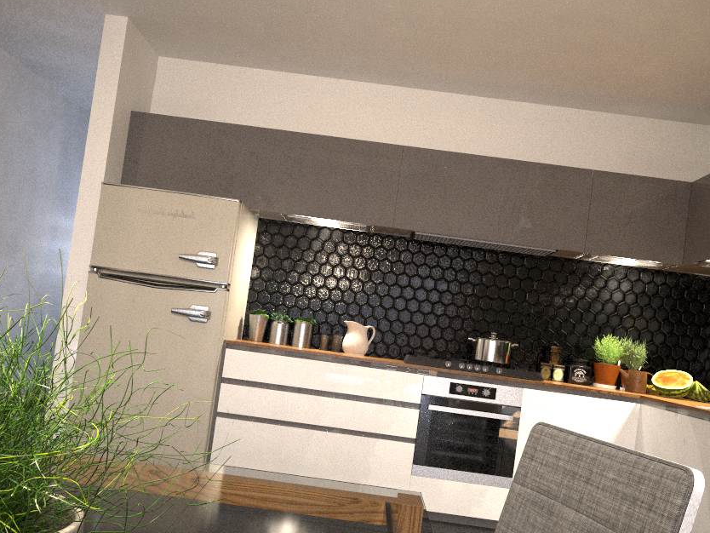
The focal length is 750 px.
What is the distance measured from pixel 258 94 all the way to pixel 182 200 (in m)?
1.16

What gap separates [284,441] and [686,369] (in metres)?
2.69

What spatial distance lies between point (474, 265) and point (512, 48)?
144cm

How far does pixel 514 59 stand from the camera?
14.6 ft

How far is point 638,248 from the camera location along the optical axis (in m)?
4.69

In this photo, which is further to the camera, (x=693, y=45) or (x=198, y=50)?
(x=198, y=50)

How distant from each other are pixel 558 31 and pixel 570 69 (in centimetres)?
53

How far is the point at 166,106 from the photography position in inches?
205

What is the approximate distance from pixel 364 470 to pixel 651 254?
222 centimetres

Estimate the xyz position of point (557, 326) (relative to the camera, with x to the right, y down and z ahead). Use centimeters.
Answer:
(135, 40, 499)

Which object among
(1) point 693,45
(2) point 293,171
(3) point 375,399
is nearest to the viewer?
(1) point 693,45

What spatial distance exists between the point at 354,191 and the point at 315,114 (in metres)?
0.75

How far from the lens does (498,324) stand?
5.00 metres

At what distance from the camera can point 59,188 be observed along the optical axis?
6.74 meters

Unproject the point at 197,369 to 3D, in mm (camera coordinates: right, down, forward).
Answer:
(-907, 598, 4339)

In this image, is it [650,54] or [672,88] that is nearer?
[650,54]

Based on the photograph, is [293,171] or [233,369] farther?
[293,171]

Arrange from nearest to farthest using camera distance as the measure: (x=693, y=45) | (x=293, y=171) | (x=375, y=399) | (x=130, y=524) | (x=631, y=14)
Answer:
(x=130, y=524)
(x=631, y=14)
(x=693, y=45)
(x=375, y=399)
(x=293, y=171)

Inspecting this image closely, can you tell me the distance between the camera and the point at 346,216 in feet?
15.6

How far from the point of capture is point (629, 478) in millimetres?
995

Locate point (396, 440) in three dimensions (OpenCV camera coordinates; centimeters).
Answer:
(24, 102, 439)

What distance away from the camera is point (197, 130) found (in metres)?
4.83

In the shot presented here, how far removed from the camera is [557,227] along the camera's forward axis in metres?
4.71
